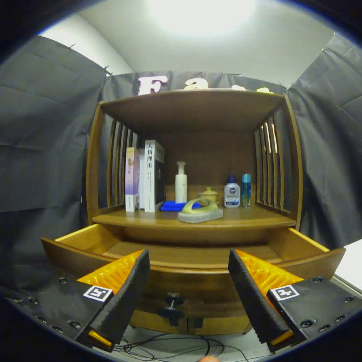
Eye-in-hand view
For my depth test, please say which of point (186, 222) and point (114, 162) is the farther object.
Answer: point (114, 162)
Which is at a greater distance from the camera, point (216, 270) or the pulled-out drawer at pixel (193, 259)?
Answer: the pulled-out drawer at pixel (193, 259)
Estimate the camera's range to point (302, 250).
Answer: 0.237 m
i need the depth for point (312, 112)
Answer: 0.933 m
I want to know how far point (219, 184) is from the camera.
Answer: 0.690 m
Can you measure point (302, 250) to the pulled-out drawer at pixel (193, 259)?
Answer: 0.265 m
